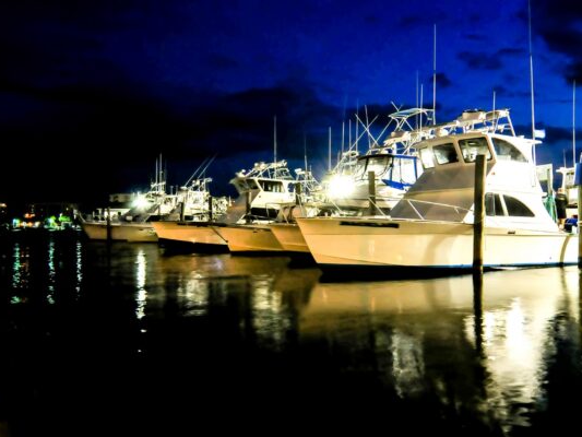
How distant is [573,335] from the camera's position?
29.8 ft

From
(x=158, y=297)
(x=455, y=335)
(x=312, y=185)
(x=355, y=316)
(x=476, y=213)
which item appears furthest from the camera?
(x=312, y=185)

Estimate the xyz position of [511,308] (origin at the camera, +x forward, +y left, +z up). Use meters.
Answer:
(11.76, -4.70, -1.92)

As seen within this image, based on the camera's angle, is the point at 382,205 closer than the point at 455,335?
No

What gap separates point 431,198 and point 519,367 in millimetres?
12215

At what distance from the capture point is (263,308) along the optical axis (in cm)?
1189

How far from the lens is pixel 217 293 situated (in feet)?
47.5

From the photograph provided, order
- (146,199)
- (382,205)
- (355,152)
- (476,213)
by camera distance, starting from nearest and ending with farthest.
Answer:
(476,213), (382,205), (355,152), (146,199)

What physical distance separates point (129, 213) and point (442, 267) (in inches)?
1580

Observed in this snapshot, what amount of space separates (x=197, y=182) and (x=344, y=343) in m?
41.7

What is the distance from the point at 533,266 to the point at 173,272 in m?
13.0

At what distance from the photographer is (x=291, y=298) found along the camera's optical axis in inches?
521

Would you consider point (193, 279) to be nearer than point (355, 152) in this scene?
Yes

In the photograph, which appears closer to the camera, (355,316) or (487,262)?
(355,316)

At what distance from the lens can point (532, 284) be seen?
15611 mm

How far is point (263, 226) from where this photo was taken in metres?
28.4

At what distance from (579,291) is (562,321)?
191 inches

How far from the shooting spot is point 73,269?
73.8 feet

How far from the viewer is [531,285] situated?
50.5ft

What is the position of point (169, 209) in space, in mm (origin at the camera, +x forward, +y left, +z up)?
(48986, 10908, 834)

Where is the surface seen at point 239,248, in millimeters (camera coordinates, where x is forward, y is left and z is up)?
(29296, 2761, -1610)

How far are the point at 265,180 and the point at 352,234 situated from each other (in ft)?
60.2

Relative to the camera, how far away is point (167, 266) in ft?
76.4
